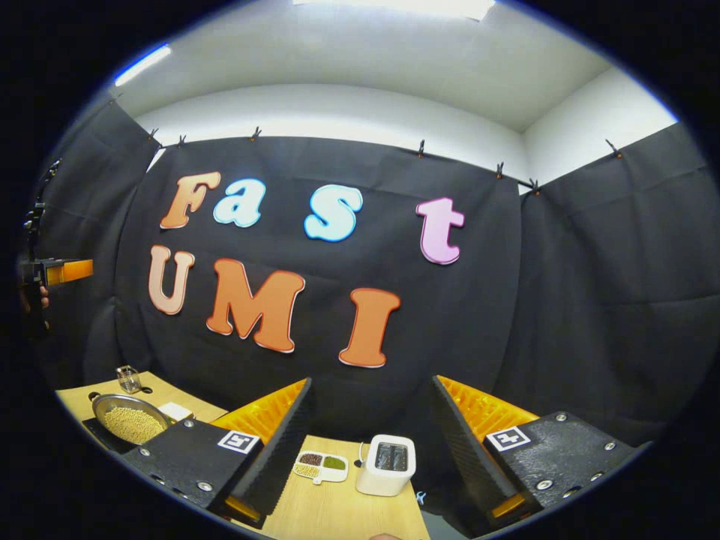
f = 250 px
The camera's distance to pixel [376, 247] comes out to 77.0 centimetres.
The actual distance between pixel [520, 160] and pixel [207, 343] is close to 245.8 centimetres.
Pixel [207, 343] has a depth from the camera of 74.5 centimetres.
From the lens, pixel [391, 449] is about 45.5 centimetres away.
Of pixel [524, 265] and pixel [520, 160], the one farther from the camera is pixel [520, 160].
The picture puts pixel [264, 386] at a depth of 72.5 centimetres.
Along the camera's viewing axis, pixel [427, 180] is 83.0 centimetres out.
